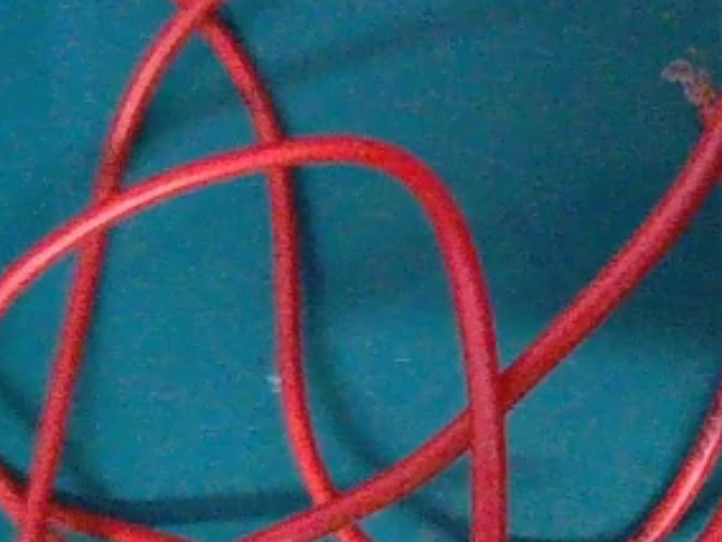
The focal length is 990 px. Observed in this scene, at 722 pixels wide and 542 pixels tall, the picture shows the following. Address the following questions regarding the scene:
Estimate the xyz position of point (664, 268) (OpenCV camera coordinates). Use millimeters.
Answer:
(40, 0, 129)

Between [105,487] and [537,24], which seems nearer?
[537,24]

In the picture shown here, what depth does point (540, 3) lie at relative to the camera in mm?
132

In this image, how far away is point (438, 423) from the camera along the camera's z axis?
0.455 feet

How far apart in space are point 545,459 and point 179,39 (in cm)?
7.9

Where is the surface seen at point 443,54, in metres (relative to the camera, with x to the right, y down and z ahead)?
(0.012, -0.030, 0.136)

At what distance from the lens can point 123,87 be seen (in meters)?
0.149

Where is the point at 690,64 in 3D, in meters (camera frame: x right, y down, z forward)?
(0.043, -0.027, 0.126)

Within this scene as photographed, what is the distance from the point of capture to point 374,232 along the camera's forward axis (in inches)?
5.51

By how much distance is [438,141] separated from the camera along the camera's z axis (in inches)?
5.39

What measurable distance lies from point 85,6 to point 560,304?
0.271ft

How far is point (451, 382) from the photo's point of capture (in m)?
0.138

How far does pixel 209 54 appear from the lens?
145mm

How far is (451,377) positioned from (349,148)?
0.035 metres

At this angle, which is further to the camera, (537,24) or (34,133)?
(34,133)

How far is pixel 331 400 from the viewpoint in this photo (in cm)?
14.3

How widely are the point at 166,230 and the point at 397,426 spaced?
4.5 centimetres

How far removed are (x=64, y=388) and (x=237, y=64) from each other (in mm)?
55

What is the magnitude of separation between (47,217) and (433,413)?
0.216 feet

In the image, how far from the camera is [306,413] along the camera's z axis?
143 millimetres
